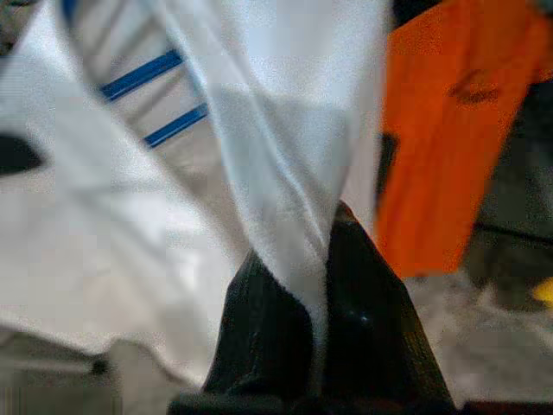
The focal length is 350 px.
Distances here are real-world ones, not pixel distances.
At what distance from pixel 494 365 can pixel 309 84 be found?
0.99 metres

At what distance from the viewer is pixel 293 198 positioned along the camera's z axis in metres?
0.07

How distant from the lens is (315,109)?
0.08 meters

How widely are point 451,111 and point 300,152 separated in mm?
563

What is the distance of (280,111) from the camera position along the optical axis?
3.17 inches

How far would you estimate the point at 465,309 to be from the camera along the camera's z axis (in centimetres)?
91.3

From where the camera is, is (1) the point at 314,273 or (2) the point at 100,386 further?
(2) the point at 100,386

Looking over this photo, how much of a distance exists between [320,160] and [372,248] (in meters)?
0.02

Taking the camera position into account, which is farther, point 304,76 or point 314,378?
point 304,76

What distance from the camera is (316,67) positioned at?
3.29 inches

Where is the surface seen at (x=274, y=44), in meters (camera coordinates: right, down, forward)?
(0.000, -0.040, 0.086)

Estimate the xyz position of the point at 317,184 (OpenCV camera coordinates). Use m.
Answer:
(0.008, -0.004, 0.070)

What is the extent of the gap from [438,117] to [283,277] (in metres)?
0.56

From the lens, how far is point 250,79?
8.5 cm

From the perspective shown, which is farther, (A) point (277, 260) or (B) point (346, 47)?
(B) point (346, 47)

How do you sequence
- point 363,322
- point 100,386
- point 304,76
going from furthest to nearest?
point 100,386 → point 304,76 → point 363,322

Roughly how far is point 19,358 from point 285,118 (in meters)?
1.07

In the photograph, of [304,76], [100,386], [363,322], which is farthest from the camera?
[100,386]

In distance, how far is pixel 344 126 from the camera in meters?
0.08

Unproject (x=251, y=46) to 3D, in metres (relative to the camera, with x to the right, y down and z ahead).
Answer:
(-0.006, -0.040, 0.087)

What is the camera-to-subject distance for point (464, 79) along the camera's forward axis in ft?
1.69

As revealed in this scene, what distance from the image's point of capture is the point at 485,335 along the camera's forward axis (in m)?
0.86

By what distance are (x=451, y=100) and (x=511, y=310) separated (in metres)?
0.68
